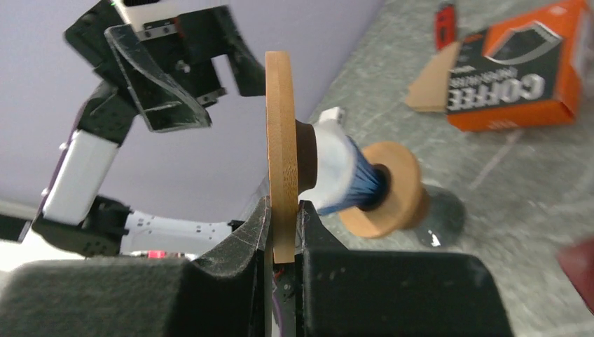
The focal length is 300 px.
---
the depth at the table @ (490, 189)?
Depth: 393 mm.

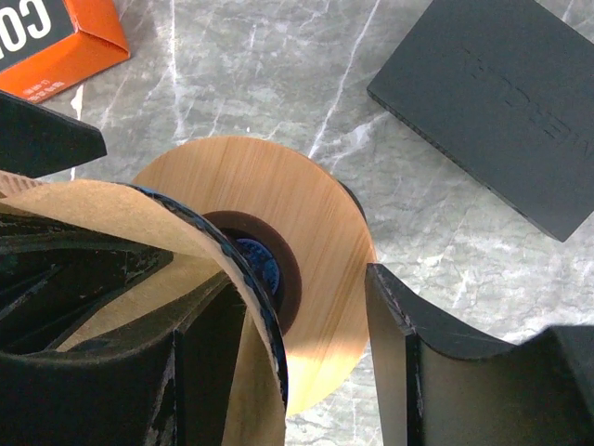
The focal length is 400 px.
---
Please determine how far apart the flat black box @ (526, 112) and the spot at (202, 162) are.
Close to 197 mm.

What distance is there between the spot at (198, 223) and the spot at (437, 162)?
Approximately 215 mm.

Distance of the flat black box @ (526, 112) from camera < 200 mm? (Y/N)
N

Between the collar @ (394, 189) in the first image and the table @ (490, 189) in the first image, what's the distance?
Close to 154 mm.

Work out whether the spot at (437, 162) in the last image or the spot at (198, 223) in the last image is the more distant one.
I think the spot at (437, 162) in the last image.

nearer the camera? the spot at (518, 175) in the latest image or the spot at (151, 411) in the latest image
the spot at (151, 411) in the latest image

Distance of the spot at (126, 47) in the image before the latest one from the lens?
Around 272 mm.

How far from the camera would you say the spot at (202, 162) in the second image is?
Close to 164 mm.

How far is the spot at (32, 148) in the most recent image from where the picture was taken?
Approximately 165 mm.

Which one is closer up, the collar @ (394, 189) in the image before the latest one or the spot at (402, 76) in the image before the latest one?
The collar @ (394, 189) in the image before the latest one is closer to the camera.

